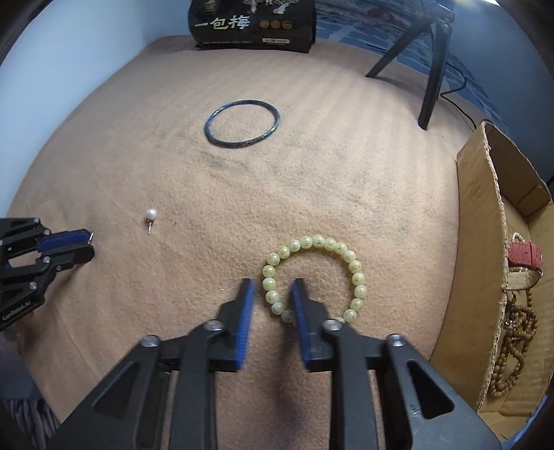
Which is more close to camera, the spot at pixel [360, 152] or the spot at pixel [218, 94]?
the spot at pixel [360, 152]
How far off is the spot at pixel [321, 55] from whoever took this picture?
approximately 25.8 centimeters
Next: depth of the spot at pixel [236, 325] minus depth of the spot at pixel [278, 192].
approximately -6.7 centimeters
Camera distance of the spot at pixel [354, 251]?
approximately 12.7 centimeters
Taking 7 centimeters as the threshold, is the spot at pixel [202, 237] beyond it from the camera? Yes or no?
yes
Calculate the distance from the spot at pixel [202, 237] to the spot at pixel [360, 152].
approximately 14.2 centimeters
